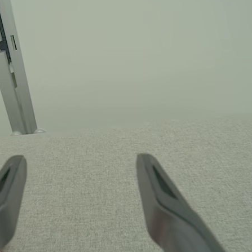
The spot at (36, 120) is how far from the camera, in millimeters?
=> 756 mm
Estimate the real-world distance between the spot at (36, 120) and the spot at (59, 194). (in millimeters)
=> 495 mm
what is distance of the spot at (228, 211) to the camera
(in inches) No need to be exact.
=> 11 in
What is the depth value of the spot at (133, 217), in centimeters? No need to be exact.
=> 27 cm
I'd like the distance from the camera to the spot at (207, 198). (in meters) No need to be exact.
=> 0.30 m
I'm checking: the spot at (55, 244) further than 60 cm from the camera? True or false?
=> false
